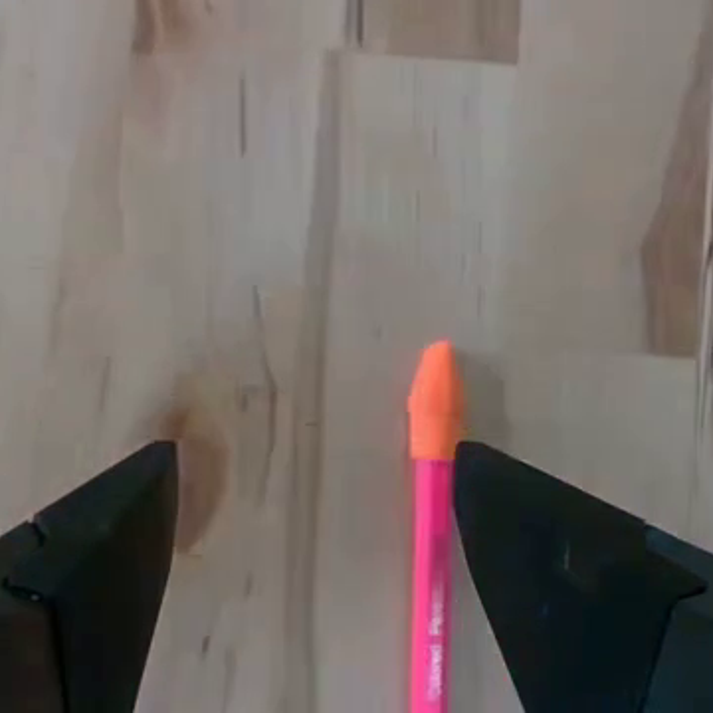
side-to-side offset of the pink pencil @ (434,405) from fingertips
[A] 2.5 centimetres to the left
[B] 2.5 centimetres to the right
B
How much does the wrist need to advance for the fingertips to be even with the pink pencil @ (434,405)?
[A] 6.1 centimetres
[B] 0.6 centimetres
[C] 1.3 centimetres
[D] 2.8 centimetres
D
